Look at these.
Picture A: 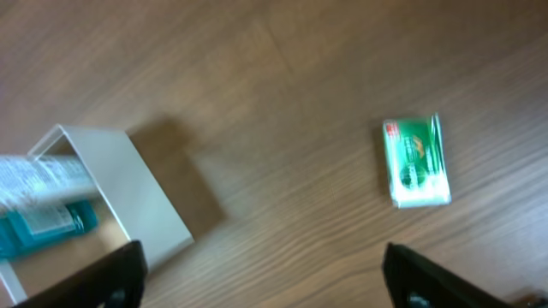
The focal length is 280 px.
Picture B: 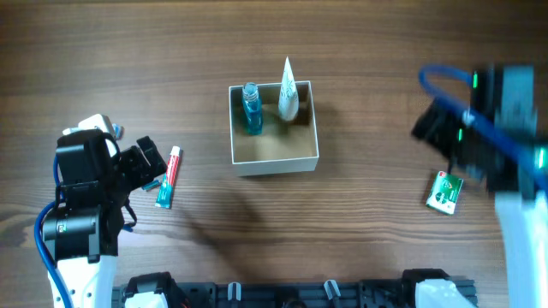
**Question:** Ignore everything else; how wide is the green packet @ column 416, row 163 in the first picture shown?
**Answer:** 0.059 meters.

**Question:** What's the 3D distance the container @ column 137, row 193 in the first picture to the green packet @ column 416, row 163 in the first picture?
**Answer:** 0.330 meters.

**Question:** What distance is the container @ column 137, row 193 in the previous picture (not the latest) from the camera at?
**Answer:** 0.347 meters.

